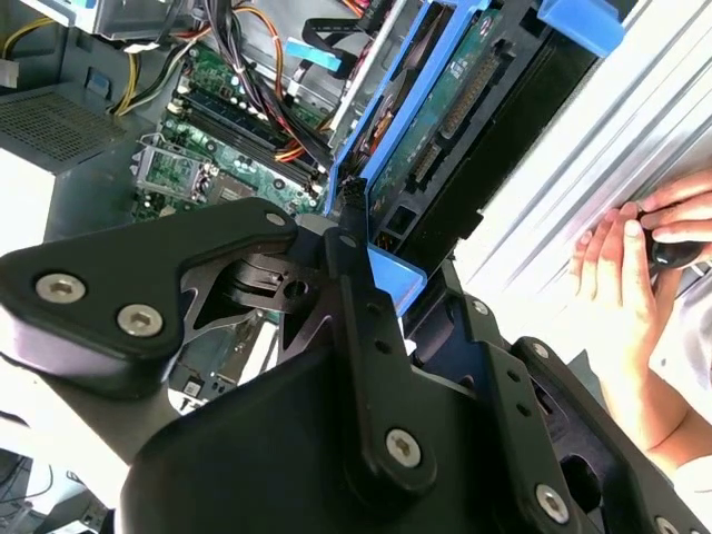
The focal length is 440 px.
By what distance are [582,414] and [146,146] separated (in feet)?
1.397

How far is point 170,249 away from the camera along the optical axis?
0.083 metres

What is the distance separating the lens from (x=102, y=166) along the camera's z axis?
1.221 ft

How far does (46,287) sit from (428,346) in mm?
98

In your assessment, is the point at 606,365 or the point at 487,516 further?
the point at 606,365

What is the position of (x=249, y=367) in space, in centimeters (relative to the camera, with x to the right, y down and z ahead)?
(-11.0, 10.9, 46.6)

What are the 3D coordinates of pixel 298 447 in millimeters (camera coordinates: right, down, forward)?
(-8, 26, 64)

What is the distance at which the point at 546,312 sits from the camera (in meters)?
0.510

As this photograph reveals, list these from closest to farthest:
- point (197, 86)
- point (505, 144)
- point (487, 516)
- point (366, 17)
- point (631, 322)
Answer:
point (487, 516), point (505, 144), point (366, 17), point (197, 86), point (631, 322)

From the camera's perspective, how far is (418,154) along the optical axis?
0.127m

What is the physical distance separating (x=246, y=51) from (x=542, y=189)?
312 mm

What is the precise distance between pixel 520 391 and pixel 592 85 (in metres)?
0.394

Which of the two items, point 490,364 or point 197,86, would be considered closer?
point 490,364

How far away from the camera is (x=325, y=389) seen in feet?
0.247

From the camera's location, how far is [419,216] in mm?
131

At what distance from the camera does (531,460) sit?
0.073 metres

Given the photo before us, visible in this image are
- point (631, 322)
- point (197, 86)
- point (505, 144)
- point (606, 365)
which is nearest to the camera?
point (505, 144)

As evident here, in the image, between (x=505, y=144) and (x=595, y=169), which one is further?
(x=595, y=169)

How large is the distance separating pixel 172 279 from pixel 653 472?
0.100 metres

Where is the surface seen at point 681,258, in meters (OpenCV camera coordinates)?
(0.303, -0.006, 0.404)

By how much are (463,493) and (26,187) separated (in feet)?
1.208

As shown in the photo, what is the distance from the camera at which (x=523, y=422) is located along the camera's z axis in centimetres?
8.1

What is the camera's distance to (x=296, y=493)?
58 mm
